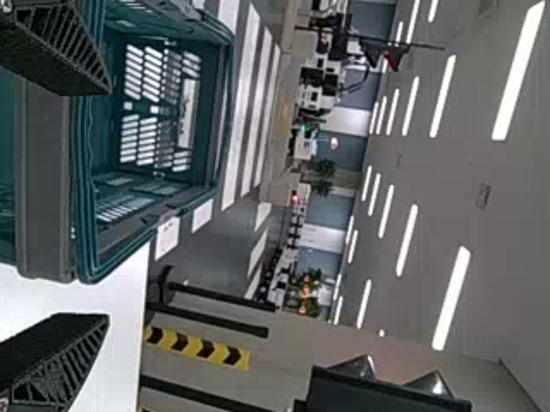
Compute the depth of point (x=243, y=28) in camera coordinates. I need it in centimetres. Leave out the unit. 368.5
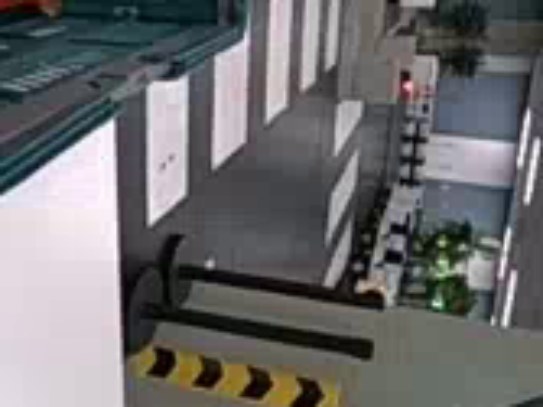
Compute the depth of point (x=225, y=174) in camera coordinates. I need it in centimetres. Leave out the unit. 363.3
